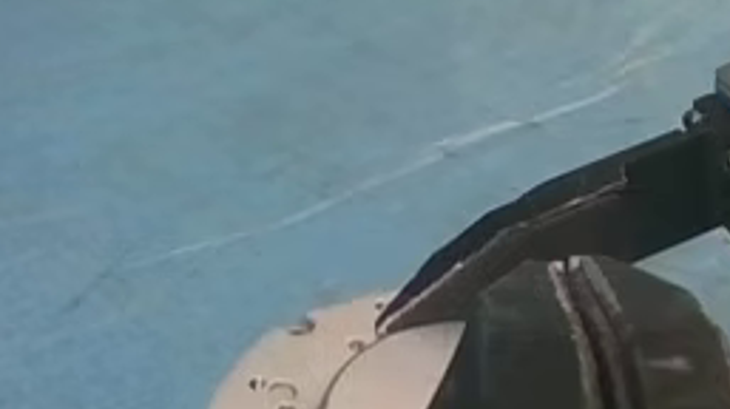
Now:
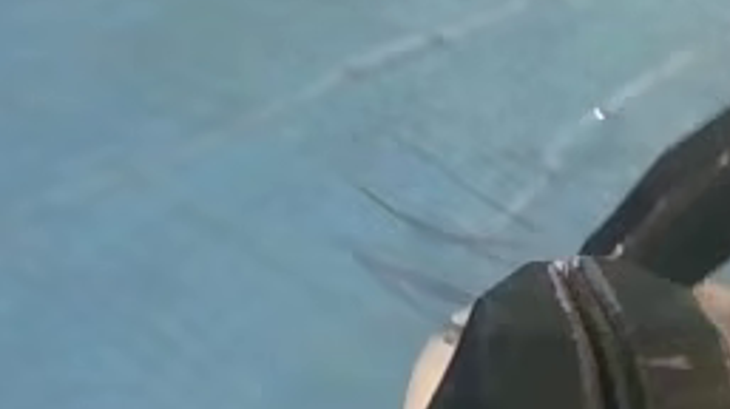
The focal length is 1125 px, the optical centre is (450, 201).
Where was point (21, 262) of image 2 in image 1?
[145, 314]
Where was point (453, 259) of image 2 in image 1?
hidden
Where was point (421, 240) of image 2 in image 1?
hidden
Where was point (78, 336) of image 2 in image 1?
[198, 387]
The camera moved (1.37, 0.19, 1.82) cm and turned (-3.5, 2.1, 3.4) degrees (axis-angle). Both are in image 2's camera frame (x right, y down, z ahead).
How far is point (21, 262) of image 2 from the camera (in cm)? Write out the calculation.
Same point in image 1: (145, 314)
Lens distortion: small
With the camera's turn undone = (145, 314) rotated by (3.5, -2.1, -3.4) degrees = (107, 265)
Shift in x = 107 - 21 = 86 px
Pixels from centre = 107 - 450 = -343 px
Depth = (focal length * move right - pixels from centre * move ahead) / shift = (1125 * 1.37 - (-343) * 1.82) / 86 = (1541.25 - (-624.26)) / 86 = 2165.51 / 86 = 25.2 cm
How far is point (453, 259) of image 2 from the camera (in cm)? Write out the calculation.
Same point in image 1: hidden, so can't triangulate
Depth by eye ~ 26.7 cm
